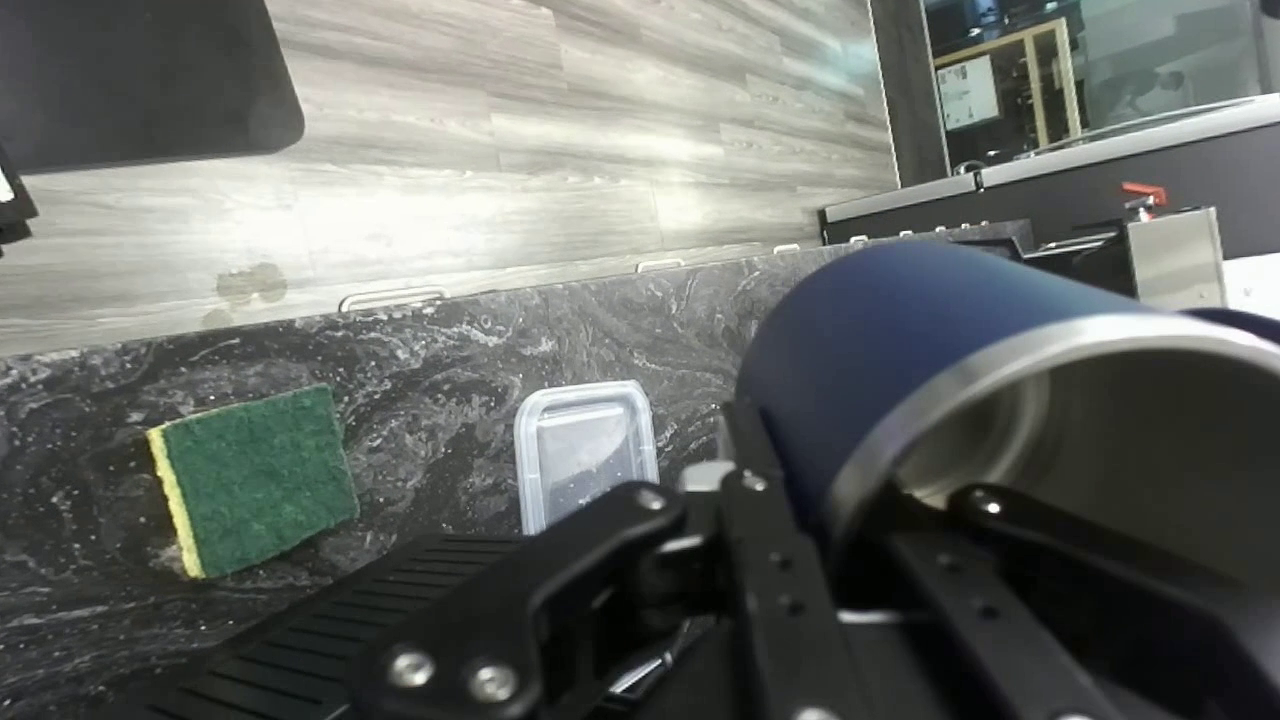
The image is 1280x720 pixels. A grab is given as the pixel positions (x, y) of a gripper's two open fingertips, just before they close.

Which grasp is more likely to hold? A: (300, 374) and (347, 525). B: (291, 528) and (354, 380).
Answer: A

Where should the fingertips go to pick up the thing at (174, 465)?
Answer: [[264, 380], [300, 553]]

